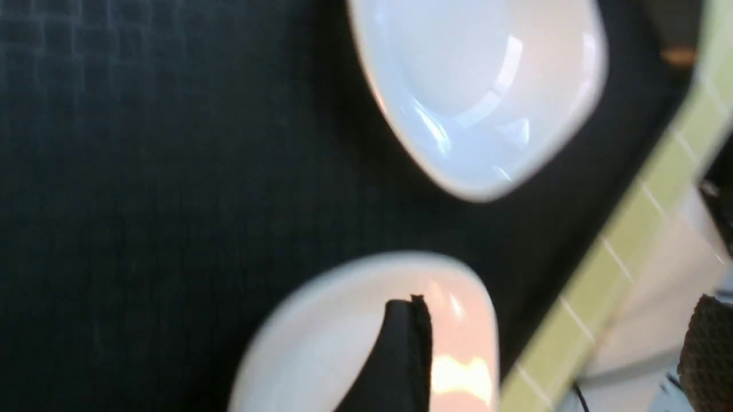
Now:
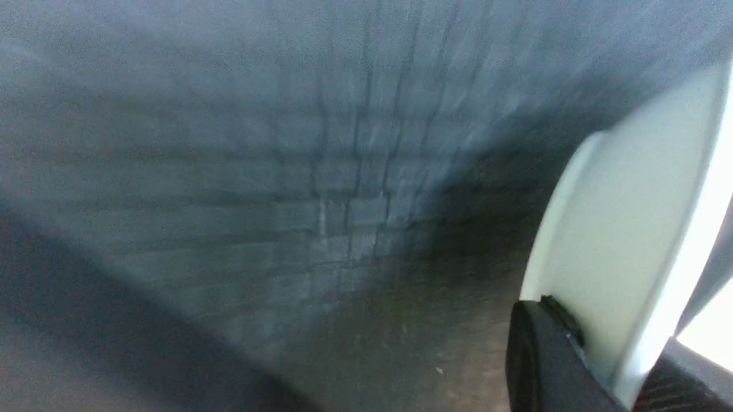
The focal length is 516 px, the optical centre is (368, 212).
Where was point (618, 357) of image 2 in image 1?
moved
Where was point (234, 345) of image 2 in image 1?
out of view
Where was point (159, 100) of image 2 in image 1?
out of view
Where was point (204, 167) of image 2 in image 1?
out of view
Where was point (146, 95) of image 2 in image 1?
out of view
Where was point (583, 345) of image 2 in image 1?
on the gripper
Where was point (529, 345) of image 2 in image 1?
on the gripper
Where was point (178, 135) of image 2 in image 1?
out of view
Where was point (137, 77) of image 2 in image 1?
out of view
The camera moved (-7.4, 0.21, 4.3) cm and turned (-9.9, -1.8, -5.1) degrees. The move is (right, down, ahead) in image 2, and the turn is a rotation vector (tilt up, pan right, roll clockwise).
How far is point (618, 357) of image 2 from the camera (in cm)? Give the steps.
Same point in image 1: it moved, so can't triangulate
Depth ≈ 9.1 cm
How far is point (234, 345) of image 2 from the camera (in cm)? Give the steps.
Same point in image 1: out of view, so can't triangulate
Depth ≈ 14.1 cm
